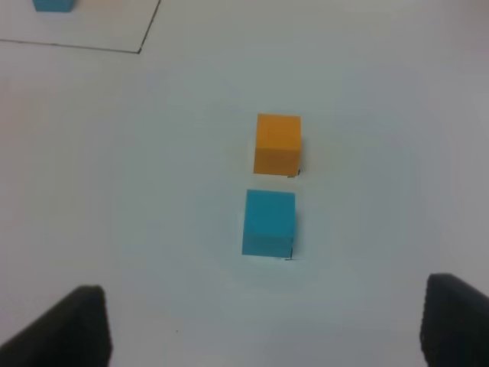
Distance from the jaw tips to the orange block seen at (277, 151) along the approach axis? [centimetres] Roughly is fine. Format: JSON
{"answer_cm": 29}
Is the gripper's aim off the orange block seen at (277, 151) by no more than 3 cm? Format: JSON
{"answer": false}
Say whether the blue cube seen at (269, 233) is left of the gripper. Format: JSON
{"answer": false}
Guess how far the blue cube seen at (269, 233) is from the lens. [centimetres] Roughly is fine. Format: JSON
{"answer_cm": 36}
